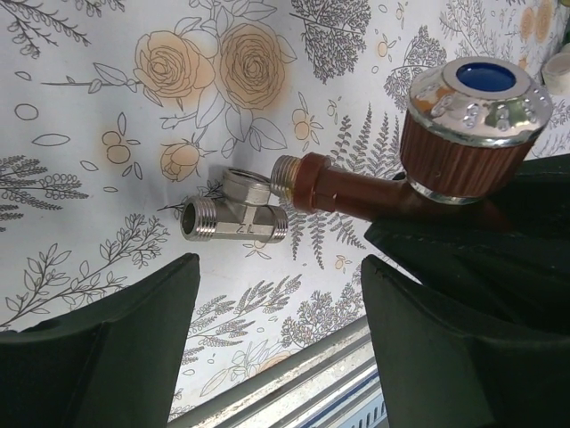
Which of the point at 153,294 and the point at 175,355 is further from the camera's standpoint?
the point at 175,355

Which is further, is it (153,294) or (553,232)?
(553,232)

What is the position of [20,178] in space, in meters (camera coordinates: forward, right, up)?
(0.121, -0.095, 0.014)

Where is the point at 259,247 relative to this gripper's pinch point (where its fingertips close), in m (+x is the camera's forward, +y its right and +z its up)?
(0.047, -0.012, 0.002)

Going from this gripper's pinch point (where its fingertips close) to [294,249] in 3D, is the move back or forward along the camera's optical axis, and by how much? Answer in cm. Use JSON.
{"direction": "forward", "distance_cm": 6.5}

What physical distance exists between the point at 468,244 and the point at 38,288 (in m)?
0.161

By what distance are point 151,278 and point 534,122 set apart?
0.120m

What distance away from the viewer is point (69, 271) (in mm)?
139

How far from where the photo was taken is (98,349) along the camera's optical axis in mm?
71

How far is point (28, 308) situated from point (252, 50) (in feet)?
0.477

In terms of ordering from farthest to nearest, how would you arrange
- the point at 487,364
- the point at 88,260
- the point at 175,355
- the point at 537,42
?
the point at 537,42, the point at 88,260, the point at 175,355, the point at 487,364

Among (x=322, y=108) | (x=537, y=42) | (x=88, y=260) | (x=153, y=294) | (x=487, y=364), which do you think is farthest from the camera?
(x=537, y=42)

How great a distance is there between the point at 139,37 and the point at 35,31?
0.110 ft

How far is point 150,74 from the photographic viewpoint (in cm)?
13.9

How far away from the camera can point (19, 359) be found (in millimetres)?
50

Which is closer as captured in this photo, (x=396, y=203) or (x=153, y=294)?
(x=153, y=294)

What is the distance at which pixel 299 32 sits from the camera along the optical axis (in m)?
0.177

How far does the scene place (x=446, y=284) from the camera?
0.135 m

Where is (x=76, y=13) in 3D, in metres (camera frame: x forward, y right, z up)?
(0.120, -0.074, 0.071)

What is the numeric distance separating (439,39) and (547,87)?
228mm

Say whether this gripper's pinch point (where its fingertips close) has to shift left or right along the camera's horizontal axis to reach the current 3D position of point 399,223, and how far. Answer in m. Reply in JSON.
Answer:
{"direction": "right", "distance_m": 0.048}

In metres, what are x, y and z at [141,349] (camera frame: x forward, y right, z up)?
(0.092, -0.039, -0.035)

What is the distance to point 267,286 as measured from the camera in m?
0.208

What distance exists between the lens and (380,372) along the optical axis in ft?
0.401

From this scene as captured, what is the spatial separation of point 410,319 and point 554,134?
1.687 feet

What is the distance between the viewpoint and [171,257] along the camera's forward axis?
0.540 ft

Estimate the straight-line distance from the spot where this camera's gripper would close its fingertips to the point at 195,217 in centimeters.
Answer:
4.1
